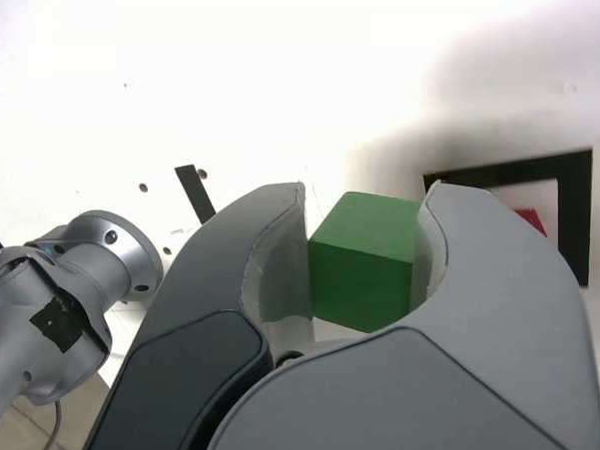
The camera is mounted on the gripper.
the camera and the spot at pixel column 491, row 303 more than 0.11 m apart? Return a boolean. false
